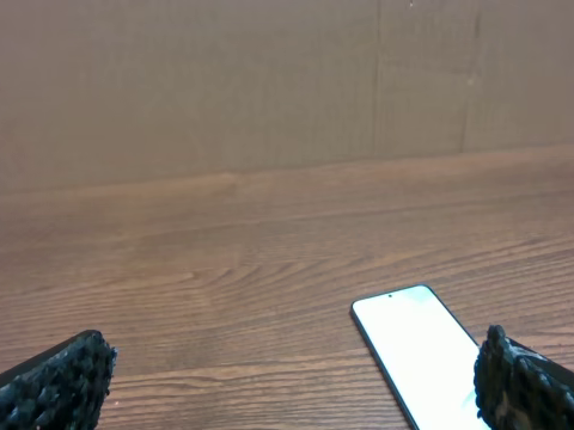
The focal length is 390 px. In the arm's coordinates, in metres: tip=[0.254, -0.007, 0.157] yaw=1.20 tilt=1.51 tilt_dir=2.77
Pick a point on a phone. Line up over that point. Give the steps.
Phone: at (423, 348)
Where the gripper would land: below the image
Error right in the image ≈ 0.087 m
Error up in the image ≈ 0.139 m
Image right, in the arm's axes = (cos(yaw), sin(yaw)) = (cos(1.20), sin(1.20)) = (0.362, 0.932)
Image up, in the arm's axes = (-sin(yaw), cos(yaw)) = (-0.932, 0.362)
Move = error right × image right + error up × image up = 0.087 × (0.362, 0.932) + 0.139 × (-0.932, 0.362) = (-0.098, 0.131) m
New position = tip + move = (0.254, -0.007) + (-0.098, 0.131) = (0.156, 0.124) m
Length of the move = √((-0.098)² + 0.131²) = 0.164 m
Lined up before the move (within 0.02 m)? 0.164 ≥ 0.02, so no
